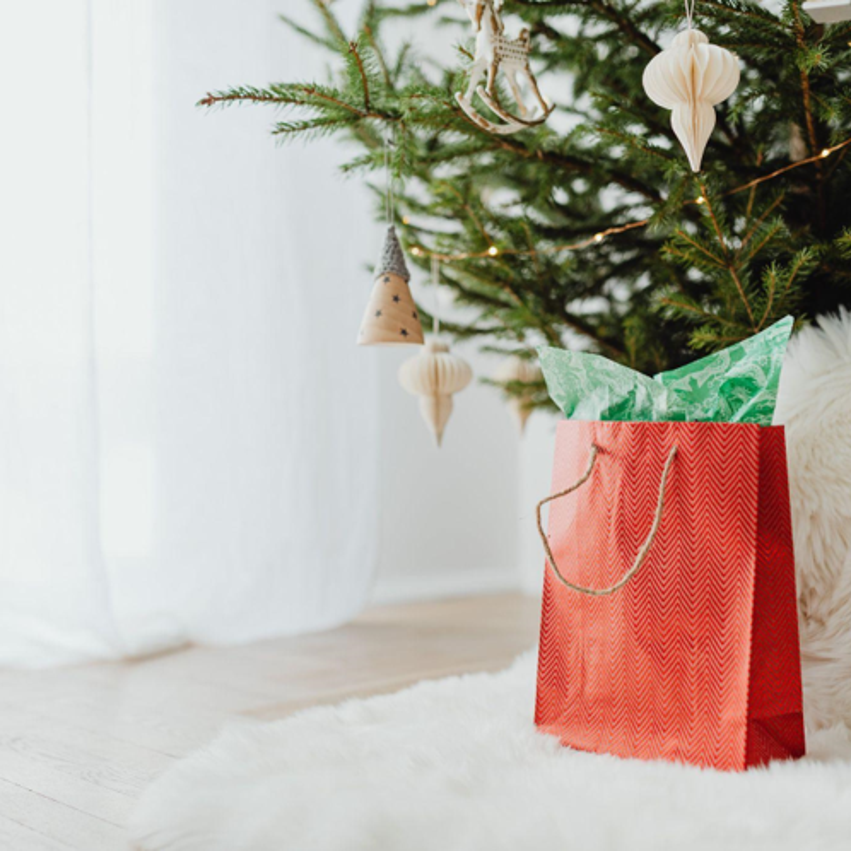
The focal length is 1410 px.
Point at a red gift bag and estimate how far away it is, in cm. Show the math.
Location: (672, 595)
Endpoints: (658, 424), (682, 759)
Span in pixels = √((682 − 658)² + (759 − 424)²) = 336 px
True span ≈ 23.3 cm
Depth = focal length × true span ÷ span in pixels = 1410 × 23.3 ÷ 336 = 97.8 cm
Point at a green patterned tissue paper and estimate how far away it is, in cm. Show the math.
Location: (675, 388)
Endpoints: (549, 392), (778, 378)
Span in pixels = √((778 − 549)² + (392 − 378)²) = 229 px
True span ≈ 16.7 cm
Depth = focal length × true span ÷ span in pixels = 1410 × 16.7 ÷ 229 = 102.8 cm
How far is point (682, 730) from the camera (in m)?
0.972
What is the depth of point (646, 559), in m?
0.990
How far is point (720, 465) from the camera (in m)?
0.967
